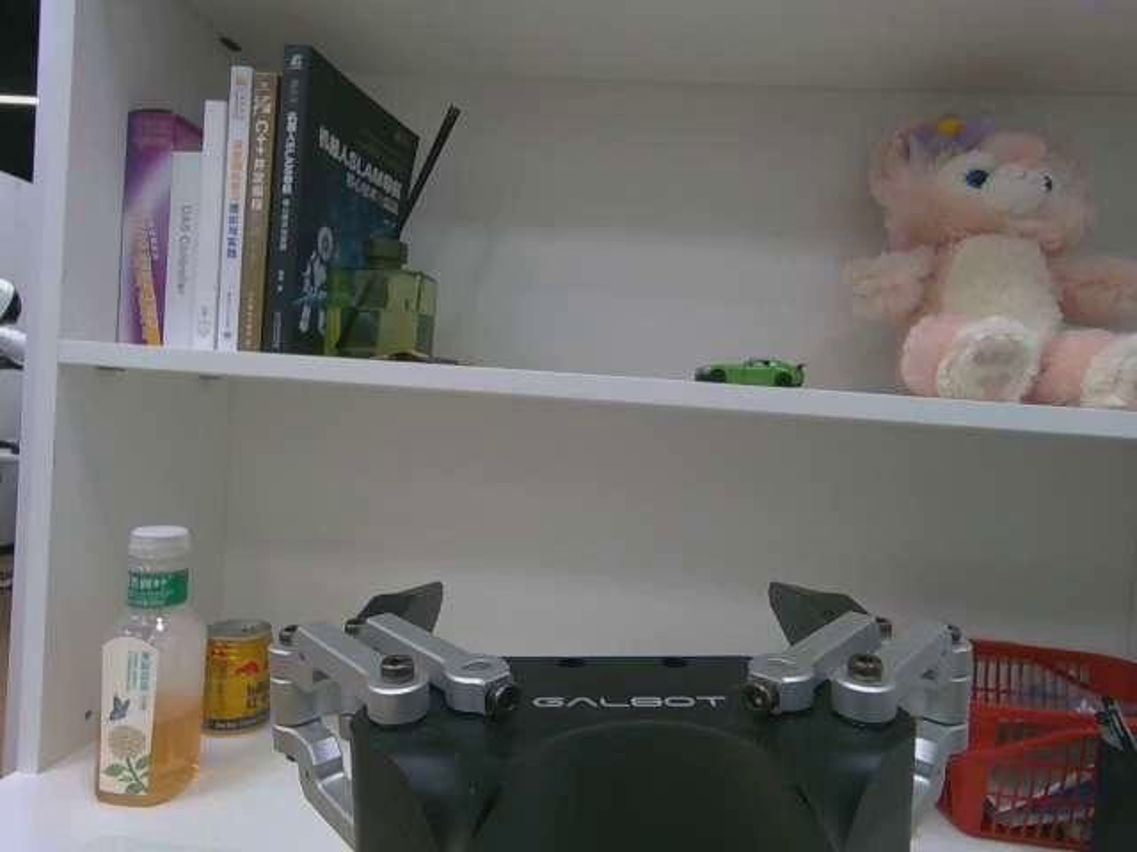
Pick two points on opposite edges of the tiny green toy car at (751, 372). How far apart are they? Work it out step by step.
Real size ~ 8.1 cm
Endpoints: (695, 372), (803, 372)
Size in the image = 803 - 695 = 108 px
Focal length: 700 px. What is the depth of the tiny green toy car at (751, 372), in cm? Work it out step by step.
Depth = focal length * real size / size in the image = 700 * 8.1 / 108 = 52.5 cm
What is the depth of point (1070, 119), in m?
0.690
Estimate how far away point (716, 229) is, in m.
0.723
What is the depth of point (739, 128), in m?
0.717
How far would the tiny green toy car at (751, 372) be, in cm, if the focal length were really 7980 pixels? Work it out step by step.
Depth = focal length * real size / size in the image = 7980 * 8.1 / 108 = 598.5 cm
